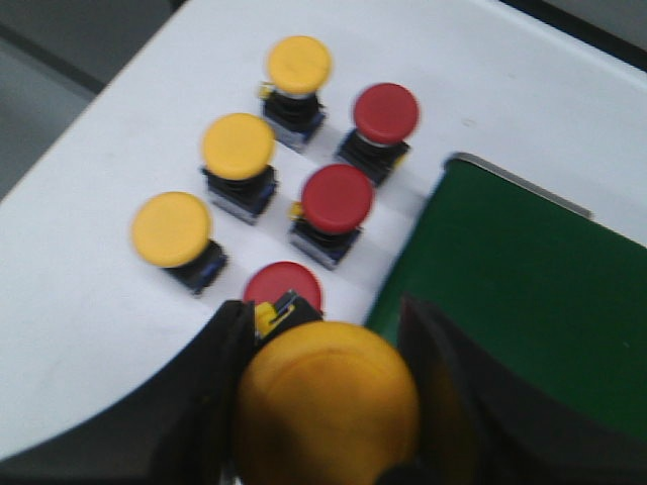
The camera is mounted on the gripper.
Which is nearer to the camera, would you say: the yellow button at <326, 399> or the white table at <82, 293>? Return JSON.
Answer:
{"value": "yellow button"}
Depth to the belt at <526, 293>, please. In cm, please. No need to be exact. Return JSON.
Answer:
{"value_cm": 25}
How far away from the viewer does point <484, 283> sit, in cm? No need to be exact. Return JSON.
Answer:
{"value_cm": 25}
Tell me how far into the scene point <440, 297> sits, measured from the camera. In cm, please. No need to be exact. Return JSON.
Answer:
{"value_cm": 24}
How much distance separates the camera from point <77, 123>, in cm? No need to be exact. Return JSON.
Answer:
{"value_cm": 34}
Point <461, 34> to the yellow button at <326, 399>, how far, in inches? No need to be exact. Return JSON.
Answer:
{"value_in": 14}
